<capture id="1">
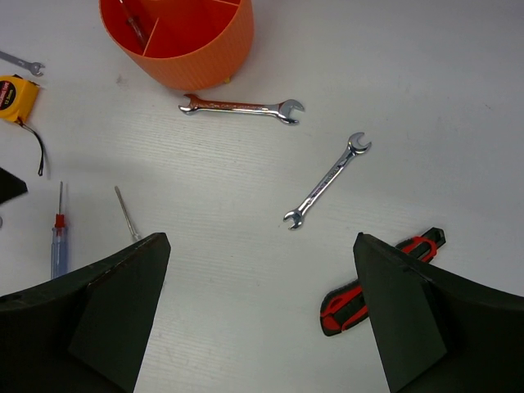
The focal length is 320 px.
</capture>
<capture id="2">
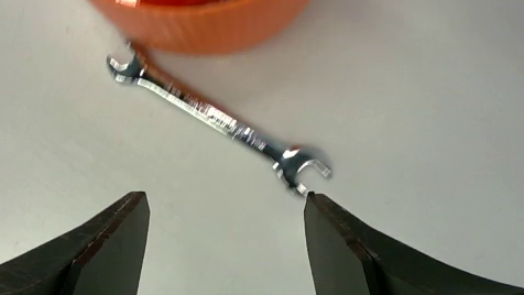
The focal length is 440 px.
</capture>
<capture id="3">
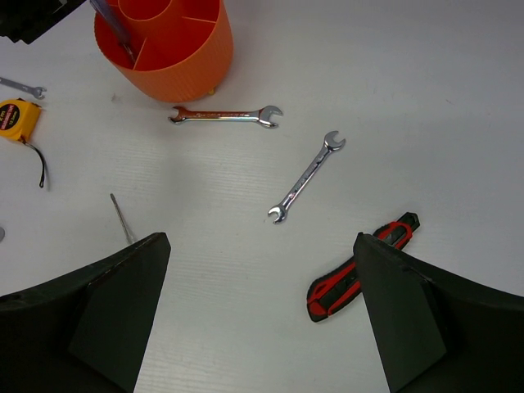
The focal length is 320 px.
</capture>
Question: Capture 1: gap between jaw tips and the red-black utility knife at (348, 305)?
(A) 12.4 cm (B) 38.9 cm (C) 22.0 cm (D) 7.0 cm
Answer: C

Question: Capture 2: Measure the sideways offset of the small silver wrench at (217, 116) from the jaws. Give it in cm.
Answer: left: 0.5 cm

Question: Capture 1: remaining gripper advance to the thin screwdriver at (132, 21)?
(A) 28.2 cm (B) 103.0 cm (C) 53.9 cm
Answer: A

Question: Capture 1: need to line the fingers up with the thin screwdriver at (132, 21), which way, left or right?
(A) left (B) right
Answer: A

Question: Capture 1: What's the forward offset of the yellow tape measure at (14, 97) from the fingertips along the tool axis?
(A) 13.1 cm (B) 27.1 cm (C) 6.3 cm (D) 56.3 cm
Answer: B

